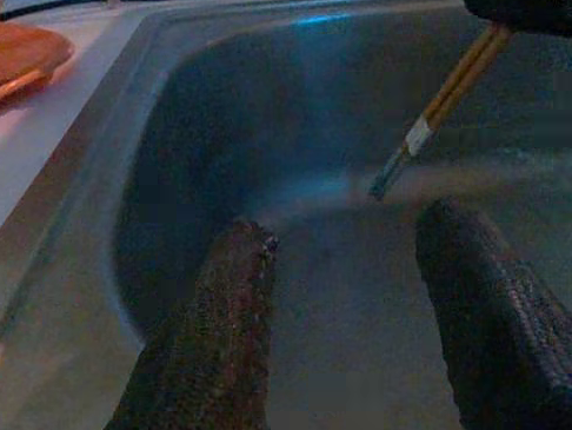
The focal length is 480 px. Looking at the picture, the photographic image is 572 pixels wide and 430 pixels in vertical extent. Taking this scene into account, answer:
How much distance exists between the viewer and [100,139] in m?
0.226

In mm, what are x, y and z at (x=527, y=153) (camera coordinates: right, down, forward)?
(240, -61, 454)

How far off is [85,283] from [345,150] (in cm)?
31.3

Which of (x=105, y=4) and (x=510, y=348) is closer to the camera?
(x=510, y=348)

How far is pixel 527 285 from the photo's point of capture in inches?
2.69

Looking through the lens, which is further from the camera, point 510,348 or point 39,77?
point 39,77

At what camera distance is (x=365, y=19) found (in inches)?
14.61

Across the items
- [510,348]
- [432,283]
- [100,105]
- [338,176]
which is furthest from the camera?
[338,176]

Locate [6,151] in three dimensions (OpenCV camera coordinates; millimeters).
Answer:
(-131, -30, 225)

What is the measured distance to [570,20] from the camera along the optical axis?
16.0 cm

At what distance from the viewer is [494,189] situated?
456 millimetres

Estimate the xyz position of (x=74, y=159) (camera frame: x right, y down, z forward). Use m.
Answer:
(-0.093, -0.024, 0.212)

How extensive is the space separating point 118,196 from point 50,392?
8.8cm

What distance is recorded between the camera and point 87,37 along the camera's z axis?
36.5 centimetres

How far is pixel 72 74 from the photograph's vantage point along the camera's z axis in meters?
0.300

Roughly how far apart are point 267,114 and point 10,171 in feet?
0.692

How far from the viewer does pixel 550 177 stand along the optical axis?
0.453 metres

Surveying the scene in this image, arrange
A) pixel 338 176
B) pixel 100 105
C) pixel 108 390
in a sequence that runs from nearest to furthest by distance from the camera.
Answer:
pixel 108 390 < pixel 100 105 < pixel 338 176

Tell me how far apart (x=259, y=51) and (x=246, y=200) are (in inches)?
4.73

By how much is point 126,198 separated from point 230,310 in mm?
134

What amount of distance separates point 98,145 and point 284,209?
0.733 ft

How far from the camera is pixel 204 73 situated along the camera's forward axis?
328mm

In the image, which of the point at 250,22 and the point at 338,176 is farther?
the point at 338,176
